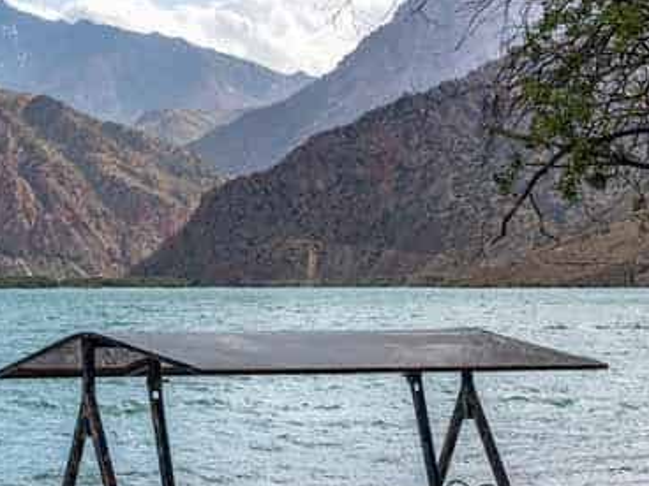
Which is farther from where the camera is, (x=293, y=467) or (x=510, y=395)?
(x=510, y=395)

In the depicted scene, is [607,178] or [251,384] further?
[251,384]

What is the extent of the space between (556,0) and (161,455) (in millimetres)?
6000

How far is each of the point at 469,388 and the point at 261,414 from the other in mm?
42296

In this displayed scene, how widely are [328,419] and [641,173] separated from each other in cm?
3534

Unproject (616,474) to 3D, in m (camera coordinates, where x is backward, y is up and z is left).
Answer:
(-30.14, -4.86, -6.04)

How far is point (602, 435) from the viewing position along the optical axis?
38.7 meters

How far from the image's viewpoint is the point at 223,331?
6.73 m

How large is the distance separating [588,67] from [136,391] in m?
53.1

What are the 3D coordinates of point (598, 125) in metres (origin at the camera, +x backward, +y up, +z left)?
(-11.21, 0.87, -2.06)

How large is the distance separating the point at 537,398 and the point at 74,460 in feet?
158

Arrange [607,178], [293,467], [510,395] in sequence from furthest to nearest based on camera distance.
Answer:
[510,395], [293,467], [607,178]

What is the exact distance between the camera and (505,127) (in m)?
11.6

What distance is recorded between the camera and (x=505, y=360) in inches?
255

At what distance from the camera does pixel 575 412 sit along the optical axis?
46.4m

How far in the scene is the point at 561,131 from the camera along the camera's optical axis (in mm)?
10797

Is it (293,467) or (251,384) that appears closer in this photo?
(293,467)

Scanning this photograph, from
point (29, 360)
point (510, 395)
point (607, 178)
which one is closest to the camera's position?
point (29, 360)

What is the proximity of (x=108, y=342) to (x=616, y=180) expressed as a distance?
6.57m

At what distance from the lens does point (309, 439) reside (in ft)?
132

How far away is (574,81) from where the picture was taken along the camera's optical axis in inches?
442

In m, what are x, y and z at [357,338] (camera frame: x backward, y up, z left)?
(-6.39, -0.43, -0.14)

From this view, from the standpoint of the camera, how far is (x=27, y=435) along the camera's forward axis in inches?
1631
